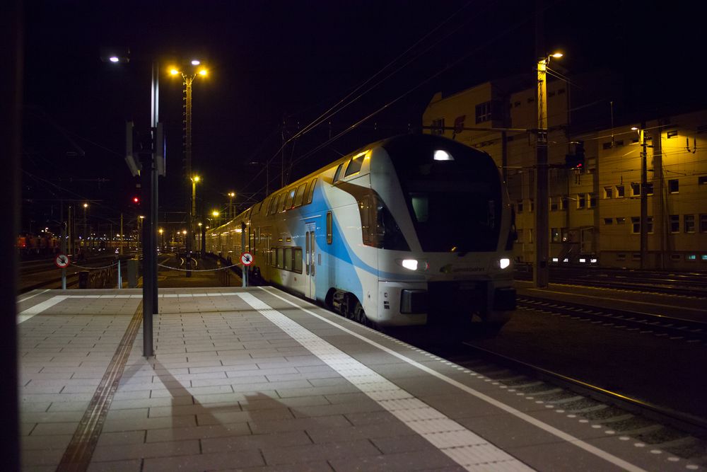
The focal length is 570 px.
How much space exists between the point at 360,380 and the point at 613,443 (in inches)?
106

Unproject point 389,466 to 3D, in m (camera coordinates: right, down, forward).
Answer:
(0.24, 1.57, 3.91)

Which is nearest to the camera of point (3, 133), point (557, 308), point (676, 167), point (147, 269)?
point (3, 133)

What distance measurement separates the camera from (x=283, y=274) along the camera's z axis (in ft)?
59.7

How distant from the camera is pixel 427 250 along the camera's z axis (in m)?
9.91

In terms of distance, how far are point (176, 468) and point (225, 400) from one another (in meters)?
1.70

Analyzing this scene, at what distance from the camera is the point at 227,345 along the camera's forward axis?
8.52 metres

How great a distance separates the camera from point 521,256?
48.9m

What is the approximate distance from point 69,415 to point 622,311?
12.2 m

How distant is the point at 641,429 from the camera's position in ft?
17.9

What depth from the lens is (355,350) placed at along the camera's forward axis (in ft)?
26.3

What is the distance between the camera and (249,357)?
762 cm

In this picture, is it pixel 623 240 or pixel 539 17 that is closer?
pixel 539 17

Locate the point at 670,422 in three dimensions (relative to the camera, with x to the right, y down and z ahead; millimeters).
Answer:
(3057, 1793, 5523)

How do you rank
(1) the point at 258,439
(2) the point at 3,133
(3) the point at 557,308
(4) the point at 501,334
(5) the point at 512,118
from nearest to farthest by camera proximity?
(2) the point at 3,133 → (1) the point at 258,439 → (4) the point at 501,334 → (3) the point at 557,308 → (5) the point at 512,118

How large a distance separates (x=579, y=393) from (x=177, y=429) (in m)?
4.60

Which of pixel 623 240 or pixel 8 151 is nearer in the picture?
pixel 8 151

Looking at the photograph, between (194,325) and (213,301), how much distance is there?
13.6 ft

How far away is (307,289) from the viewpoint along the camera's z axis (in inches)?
588

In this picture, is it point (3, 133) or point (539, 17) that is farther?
point (539, 17)

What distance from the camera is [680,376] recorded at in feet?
25.6

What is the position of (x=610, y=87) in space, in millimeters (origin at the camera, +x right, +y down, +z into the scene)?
(19947, -11524, 44469)

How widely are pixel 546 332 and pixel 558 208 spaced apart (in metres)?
38.1
